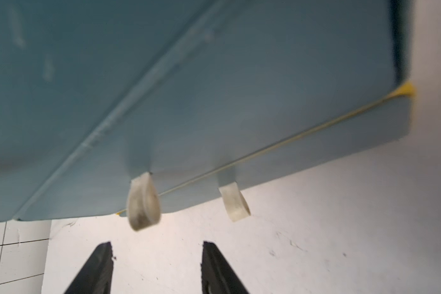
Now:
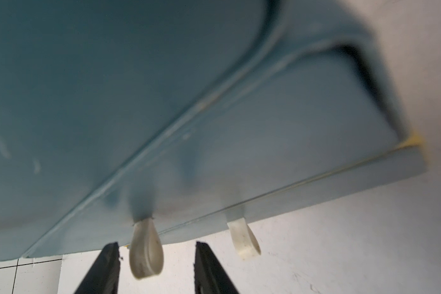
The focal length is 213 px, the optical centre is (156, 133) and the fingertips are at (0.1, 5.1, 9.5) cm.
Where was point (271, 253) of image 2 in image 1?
[256, 215]
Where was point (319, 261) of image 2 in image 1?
[299, 220]
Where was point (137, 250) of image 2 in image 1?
[135, 203]
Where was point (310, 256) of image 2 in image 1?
[291, 215]
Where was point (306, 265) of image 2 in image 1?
[287, 223]
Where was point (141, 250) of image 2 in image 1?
[139, 201]
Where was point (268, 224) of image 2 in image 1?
[255, 189]
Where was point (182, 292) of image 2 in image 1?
[169, 258]
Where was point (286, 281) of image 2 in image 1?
[268, 239]
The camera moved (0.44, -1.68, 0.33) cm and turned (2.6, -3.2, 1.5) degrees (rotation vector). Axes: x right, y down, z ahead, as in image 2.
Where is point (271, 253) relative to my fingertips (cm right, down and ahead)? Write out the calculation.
Same point in image 1: (256, 215)
Lens distortion: small, but non-square pixels can throw off triangulation
Depth by eye: about 15.9 cm
Right of the camera: about 8.6 cm
Down from the camera: about 8.4 cm
From the fingertips = (right, down, depth) - fingertips = (8.6, 8.4, 15.9) - (0.1, 5.1, 9.5) = (8.5, 3.3, 6.4) cm
Is that point where the fingertips would close? no
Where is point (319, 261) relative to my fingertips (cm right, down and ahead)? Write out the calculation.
Same point in image 1: (299, 220)
Lens distortion: small
With the camera's turn undone = (299, 220) rotated by (-2.6, 3.2, -1.5) degrees = (323, 231)
Disparity in y = 231 - 261 = -30 px
Pixels from centre = 231 - 133 = 98 px
Depth = (focal length * move down - pixels from centre * move ahead) / disparity = (213 * (-1.68) - 98 * 0.33) / (-30) = (-357.84 - 32.34) / (-30) = -390.18 / (-30) = 13.0 cm
Right of the camera: about 10.0 cm
Down from the camera: about 7.3 cm
From the fingertips = (right, down, depth) - fingertips = (10.0, 7.3, 13.0) - (0.1, 5.1, 9.5) = (9.9, 2.2, 3.5) cm
Is that point where the fingertips would close? no
